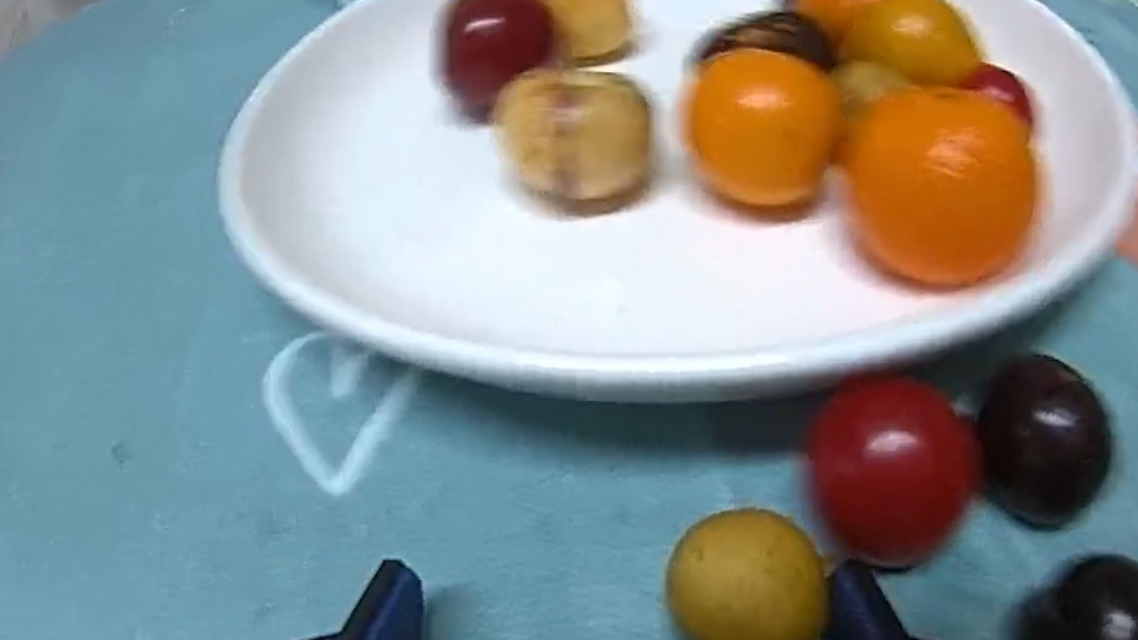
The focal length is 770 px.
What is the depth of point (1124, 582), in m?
0.094
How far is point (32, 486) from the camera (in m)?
0.155
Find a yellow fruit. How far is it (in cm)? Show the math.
Position in the image: (743, 575)
Opposite edges: (666, 593), (826, 593)
Size in the image = 826 - 666 = 160 px
Physical size ≈ 2.5 cm
Depth = focal length · physical size / size in the image = 770 · 2.5 / 160 = 12.0 cm
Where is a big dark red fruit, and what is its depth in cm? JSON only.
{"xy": [494, 25], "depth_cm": 20.5}
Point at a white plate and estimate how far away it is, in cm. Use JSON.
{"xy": [377, 211], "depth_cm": 20.1}
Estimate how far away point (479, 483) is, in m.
0.148
